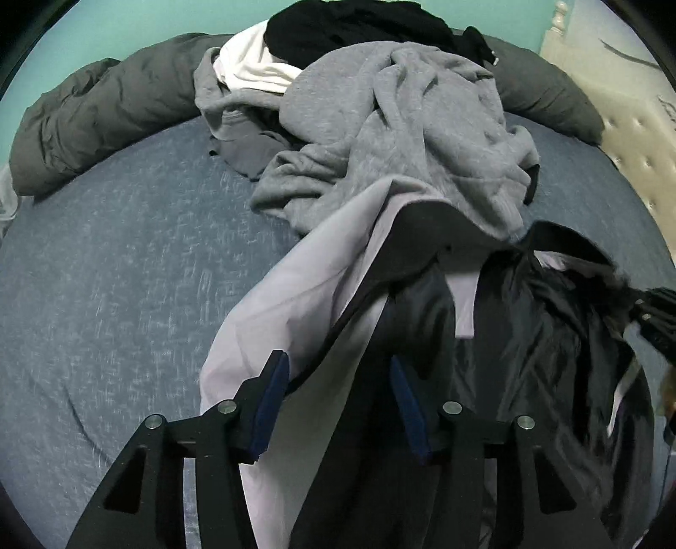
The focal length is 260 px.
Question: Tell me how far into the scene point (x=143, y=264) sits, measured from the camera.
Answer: Roughly 21.2 centimeters from the viewpoint.

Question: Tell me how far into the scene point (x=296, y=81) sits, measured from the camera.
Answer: Roughly 21.1 centimeters from the viewpoint.

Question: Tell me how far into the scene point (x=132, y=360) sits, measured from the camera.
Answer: Roughly 16.9 centimeters from the viewpoint.

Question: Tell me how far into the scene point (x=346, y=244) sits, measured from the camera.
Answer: Roughly 12.8 centimeters from the viewpoint.

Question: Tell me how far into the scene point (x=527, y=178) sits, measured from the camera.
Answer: Roughly 24.9 centimeters from the viewpoint.

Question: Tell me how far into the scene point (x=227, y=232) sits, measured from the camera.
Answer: Roughly 23.1 centimeters from the viewpoint.

